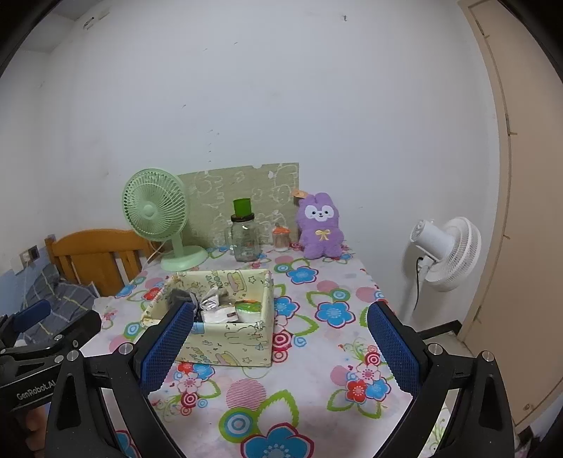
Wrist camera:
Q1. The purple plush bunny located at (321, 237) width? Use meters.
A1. 0.117 m

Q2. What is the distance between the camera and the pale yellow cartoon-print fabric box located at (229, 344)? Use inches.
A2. 10.7 in

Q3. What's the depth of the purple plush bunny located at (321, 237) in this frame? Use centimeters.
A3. 62.4 cm

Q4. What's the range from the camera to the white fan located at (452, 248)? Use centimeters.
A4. 56.9 cm

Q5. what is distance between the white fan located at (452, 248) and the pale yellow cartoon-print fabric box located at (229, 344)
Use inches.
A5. 28.9 in

